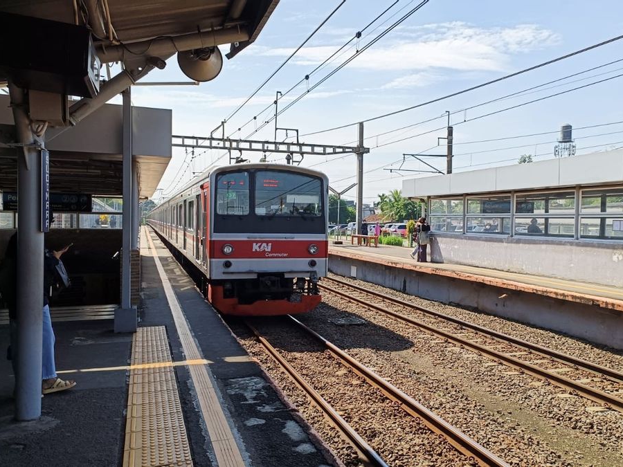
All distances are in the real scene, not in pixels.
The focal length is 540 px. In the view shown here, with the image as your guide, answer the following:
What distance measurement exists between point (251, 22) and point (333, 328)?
596cm

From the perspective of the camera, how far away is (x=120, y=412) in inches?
182

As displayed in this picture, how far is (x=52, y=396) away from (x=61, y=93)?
270cm

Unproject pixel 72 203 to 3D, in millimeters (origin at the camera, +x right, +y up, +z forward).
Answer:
(-6568, 818, 15043)

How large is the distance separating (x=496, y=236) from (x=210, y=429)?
448 inches

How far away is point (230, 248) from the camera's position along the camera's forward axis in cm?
932

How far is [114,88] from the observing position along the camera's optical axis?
17.1 feet

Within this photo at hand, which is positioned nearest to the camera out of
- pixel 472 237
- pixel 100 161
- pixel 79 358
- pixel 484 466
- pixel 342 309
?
pixel 484 466

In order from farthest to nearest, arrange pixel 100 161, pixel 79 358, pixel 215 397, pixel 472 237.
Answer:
pixel 472 237, pixel 100 161, pixel 79 358, pixel 215 397

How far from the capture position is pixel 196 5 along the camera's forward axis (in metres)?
4.72

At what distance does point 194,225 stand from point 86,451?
808 centimetres

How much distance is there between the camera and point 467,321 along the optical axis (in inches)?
420

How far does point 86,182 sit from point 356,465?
1200 cm

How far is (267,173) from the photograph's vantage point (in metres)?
9.67

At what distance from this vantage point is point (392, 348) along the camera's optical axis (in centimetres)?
824

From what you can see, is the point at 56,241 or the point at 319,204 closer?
the point at 319,204

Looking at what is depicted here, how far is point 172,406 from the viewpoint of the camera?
16.0ft

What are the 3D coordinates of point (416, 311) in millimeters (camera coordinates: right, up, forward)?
(2310, -1721, 11672)

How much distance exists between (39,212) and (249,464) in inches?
102

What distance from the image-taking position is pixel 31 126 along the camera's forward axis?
436cm

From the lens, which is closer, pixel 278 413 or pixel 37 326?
pixel 37 326

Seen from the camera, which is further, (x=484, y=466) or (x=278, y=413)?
(x=278, y=413)

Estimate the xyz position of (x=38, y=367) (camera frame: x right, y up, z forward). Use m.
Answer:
(-2.21, -1.09, 4.45)
